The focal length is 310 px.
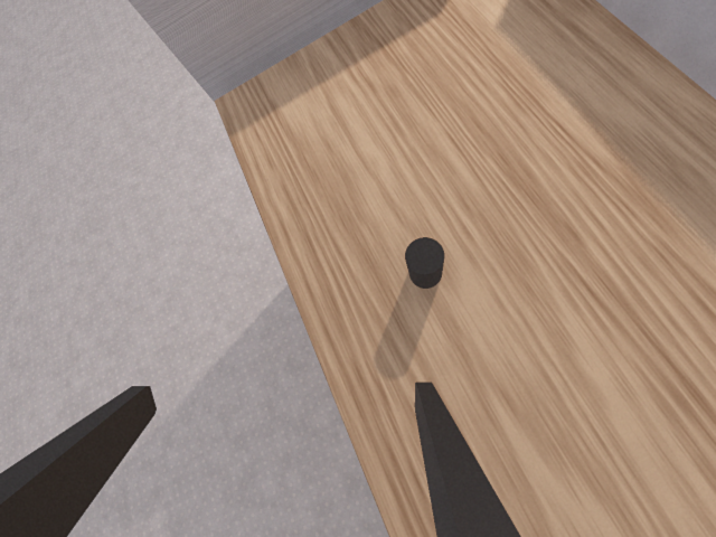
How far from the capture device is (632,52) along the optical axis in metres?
0.428

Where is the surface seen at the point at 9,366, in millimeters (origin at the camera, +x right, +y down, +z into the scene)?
(-1732, 487, 1565)

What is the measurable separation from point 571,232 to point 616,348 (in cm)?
13.9

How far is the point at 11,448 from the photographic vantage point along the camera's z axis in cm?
143.6

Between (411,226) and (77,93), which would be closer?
(411,226)

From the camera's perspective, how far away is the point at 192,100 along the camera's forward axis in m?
1.791

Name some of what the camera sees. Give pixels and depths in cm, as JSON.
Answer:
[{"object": "cylinder", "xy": [425, 262], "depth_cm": 33.8}]

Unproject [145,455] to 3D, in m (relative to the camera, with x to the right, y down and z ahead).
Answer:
(-0.866, 0.765, 1.286)

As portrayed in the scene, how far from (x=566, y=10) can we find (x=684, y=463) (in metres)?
0.595

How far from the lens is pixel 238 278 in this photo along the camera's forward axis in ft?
4.640

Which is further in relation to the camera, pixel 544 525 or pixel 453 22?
pixel 453 22

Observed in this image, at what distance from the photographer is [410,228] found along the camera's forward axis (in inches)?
16.94

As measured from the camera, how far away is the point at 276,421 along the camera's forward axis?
47.58 inches

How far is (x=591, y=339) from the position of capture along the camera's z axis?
13.75 inches

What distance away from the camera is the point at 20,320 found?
5.347 ft

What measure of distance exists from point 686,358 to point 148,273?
1.819 meters

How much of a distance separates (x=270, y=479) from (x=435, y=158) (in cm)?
124.9

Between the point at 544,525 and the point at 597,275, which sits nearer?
the point at 544,525
